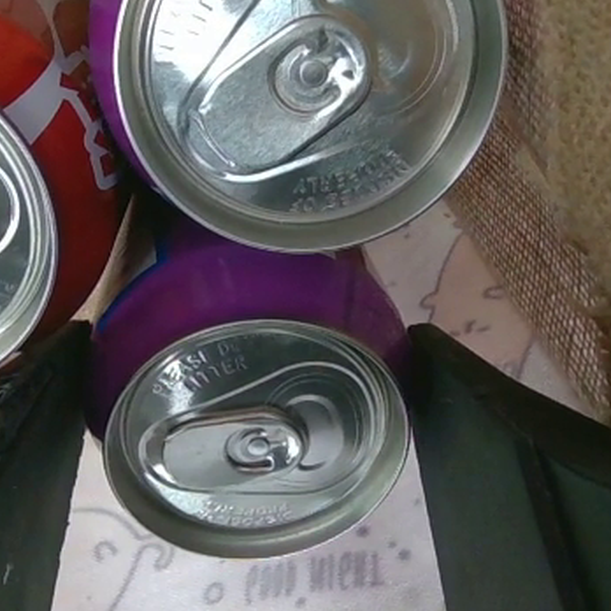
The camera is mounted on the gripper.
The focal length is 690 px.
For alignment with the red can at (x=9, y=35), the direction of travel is left.
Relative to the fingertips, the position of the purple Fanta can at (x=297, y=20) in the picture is higher.
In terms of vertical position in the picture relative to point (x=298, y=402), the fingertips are further up.
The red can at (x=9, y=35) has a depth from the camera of 0.101 meters.
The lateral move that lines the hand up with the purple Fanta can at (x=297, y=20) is 0.007 meters right.
